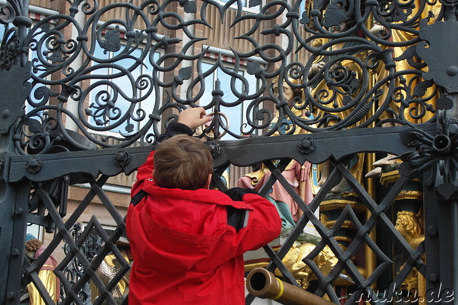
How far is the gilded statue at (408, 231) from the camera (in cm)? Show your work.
Edges: (413, 212), (413, 249)
Actual span ≈ 28.4 cm
Apparent span = 249 - 212 = 37 px
Focal length ≈ 800 px
Depth = focal length · actual span / apparent span = 800 · 28.4 / 37 = 614.1 cm
